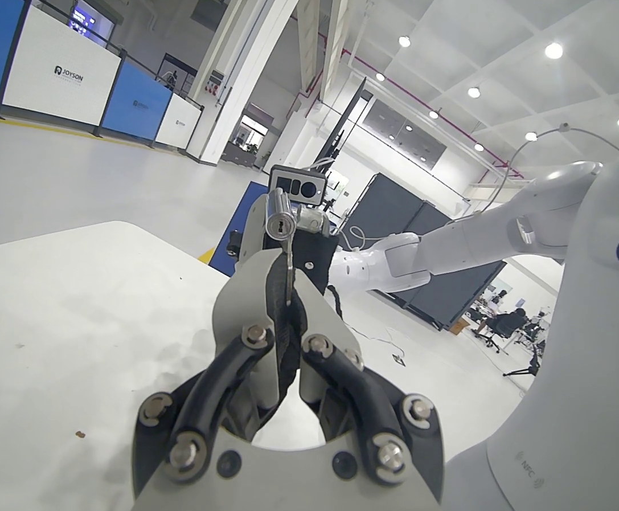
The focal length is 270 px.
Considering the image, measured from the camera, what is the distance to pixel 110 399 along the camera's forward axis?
0.925 feet

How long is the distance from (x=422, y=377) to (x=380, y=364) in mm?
573

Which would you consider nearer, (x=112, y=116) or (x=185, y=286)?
(x=185, y=286)

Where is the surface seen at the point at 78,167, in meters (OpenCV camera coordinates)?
(-2.196, -0.853, 2.413)

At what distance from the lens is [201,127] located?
5.52 m

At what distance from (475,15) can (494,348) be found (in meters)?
5.66

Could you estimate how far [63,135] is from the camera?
9.531ft

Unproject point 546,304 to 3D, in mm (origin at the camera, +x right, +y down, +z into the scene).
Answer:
(4867, 994, 5607)

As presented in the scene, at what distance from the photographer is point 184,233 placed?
2427 millimetres

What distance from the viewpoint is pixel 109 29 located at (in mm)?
4437

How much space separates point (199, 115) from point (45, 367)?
6347mm

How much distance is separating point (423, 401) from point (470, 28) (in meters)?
6.04

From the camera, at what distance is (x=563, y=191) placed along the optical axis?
1.282ft

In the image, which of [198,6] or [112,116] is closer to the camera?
[112,116]

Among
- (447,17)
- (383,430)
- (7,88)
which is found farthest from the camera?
(447,17)

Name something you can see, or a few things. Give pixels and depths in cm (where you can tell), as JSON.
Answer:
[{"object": "keyhole", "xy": [279, 229]}, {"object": "small metal key", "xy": [287, 264], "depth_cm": 12.9}]

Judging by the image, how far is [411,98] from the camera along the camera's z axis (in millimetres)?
6653

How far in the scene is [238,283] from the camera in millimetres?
107
